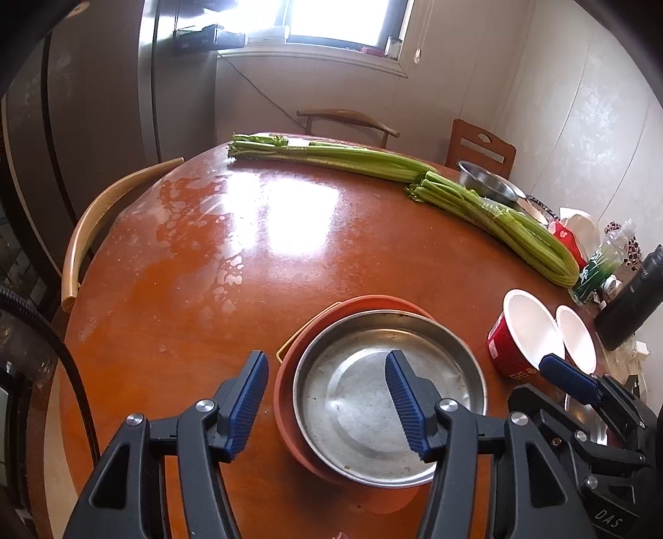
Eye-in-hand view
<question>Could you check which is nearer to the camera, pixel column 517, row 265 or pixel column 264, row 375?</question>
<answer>Pixel column 264, row 375.</answer>
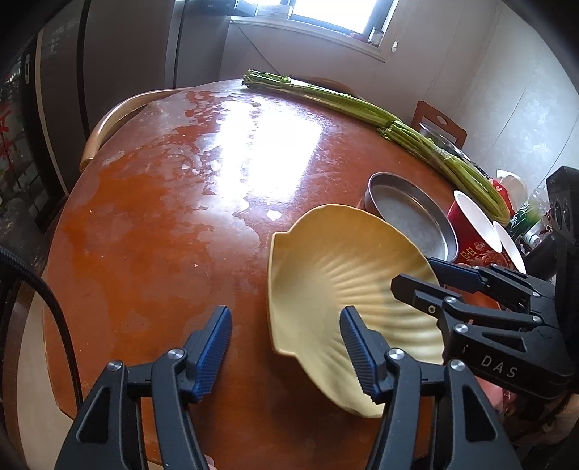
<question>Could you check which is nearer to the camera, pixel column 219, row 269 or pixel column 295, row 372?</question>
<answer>Pixel column 295, row 372.</answer>
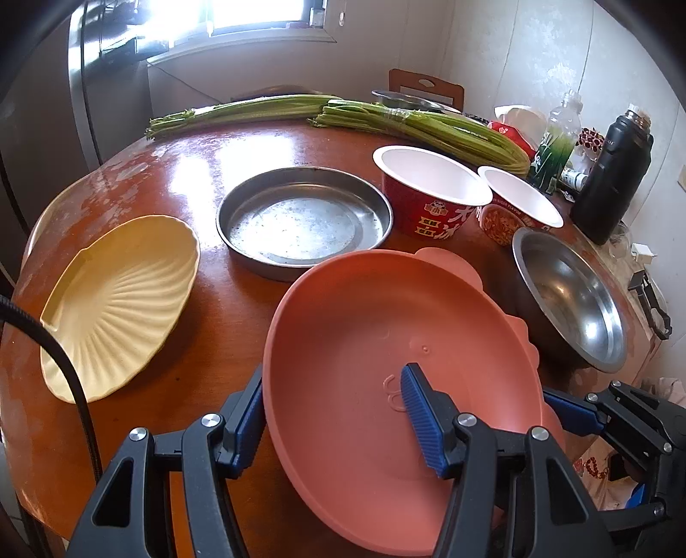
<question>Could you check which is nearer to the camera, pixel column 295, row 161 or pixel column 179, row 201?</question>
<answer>Pixel column 179, row 201.</answer>
